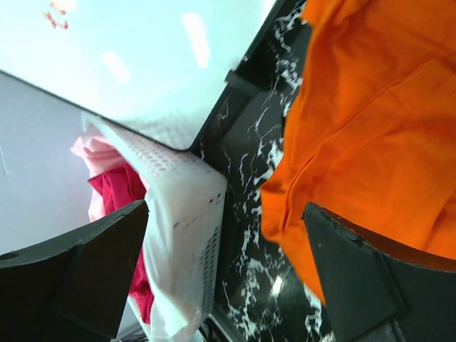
Along the gripper's pointing direction, the orange cloth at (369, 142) lies ahead of the fingertips by 5.6 cm.
Seen from the wrist camera, the orange cloth is offset from the fingertips by 9.7 cm right.
